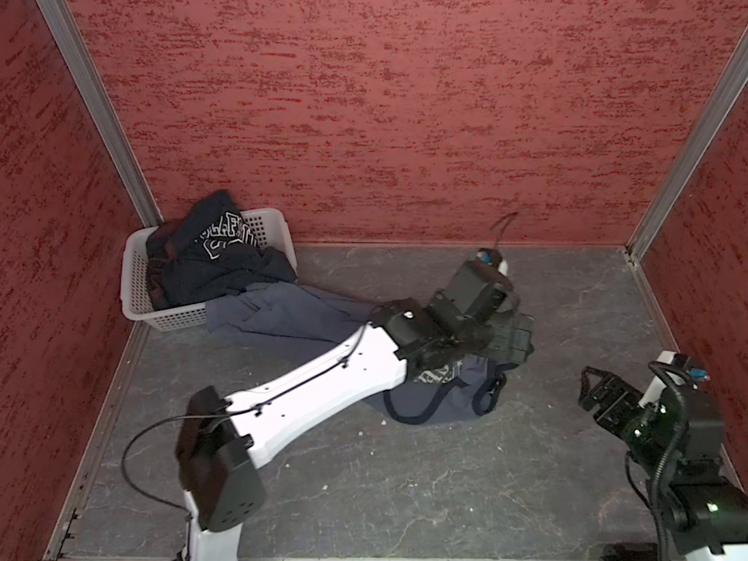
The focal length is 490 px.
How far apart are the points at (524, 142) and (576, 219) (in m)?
0.283
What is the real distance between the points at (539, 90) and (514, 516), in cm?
77.9
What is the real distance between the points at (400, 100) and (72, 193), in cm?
63.7
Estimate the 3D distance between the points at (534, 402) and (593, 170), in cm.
53.5
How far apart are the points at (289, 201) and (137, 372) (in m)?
0.497
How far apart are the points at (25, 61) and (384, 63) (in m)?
0.588
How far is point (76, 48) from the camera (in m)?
0.877
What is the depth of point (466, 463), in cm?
89.2
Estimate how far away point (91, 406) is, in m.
0.970
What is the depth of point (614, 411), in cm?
67.7
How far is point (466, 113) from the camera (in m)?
0.986
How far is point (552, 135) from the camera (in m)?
1.031
